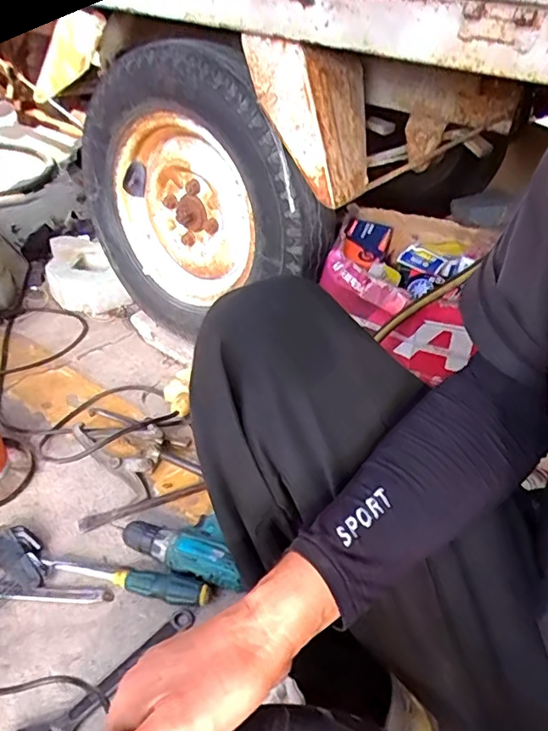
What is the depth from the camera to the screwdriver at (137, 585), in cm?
72.6
